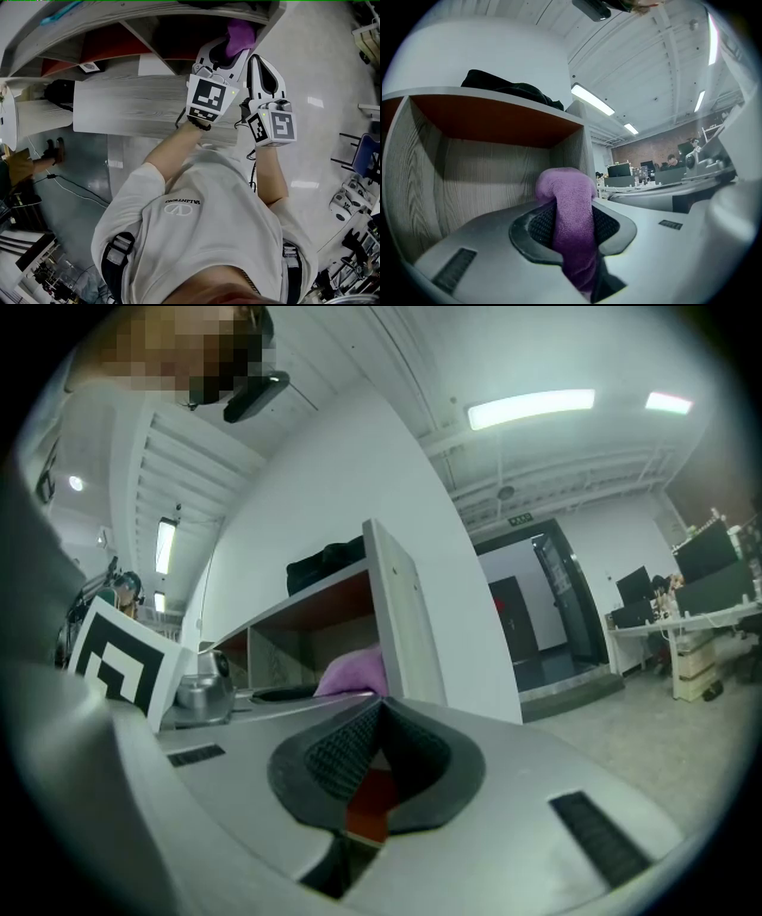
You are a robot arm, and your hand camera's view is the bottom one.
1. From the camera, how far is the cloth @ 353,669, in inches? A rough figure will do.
5 in, roughly.
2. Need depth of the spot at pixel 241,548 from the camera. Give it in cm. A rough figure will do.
The camera is 83 cm from the spot at pixel 241,548.
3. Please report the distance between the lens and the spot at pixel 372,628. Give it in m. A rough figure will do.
Depth: 0.30 m.
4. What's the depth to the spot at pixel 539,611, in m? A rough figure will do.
Maybe 2.49 m.
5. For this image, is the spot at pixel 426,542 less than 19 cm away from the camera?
Nope.
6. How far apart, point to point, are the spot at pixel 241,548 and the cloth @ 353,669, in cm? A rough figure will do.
Estimated: 110 cm.
